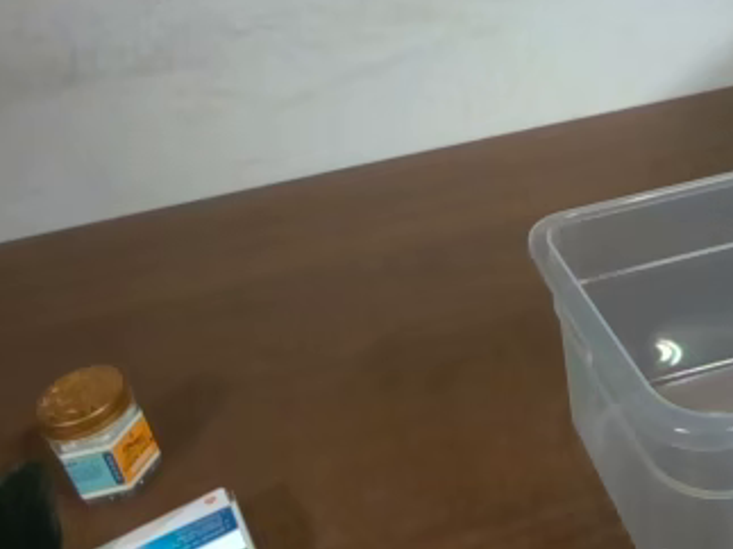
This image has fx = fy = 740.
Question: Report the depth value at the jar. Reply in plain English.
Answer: The distance between the camera and the jar comes out to 31.4 centimeters.

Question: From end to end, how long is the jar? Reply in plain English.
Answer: Measured along its longest side, the jar is about 5.9 centimeters.

